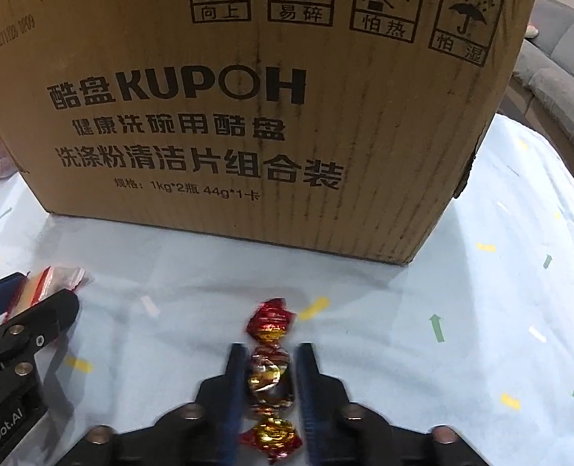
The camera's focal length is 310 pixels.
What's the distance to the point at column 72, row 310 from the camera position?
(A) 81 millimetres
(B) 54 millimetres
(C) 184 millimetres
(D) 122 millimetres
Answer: D
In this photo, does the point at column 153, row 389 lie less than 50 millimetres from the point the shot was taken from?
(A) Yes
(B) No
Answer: B
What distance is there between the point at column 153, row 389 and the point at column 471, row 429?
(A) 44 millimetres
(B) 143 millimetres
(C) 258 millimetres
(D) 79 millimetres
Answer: B
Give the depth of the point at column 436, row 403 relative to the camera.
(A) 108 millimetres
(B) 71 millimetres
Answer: A
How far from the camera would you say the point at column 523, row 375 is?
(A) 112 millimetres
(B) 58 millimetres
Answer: A
